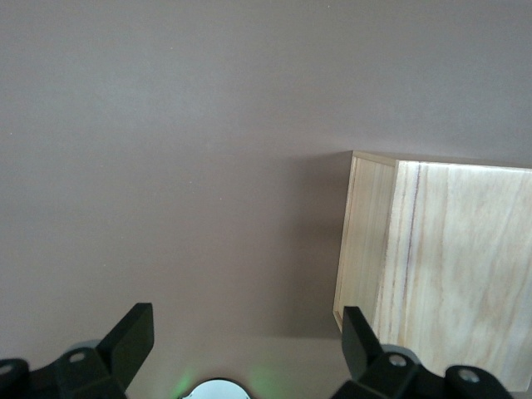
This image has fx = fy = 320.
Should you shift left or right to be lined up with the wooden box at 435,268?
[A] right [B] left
[A] right
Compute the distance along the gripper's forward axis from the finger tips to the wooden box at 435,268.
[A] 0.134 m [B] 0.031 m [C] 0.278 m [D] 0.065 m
[C] 0.278 m
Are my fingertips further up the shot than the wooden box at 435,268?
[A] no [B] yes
[A] no
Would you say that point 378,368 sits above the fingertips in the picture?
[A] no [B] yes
[A] no
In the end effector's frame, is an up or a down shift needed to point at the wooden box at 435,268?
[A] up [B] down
[B] down
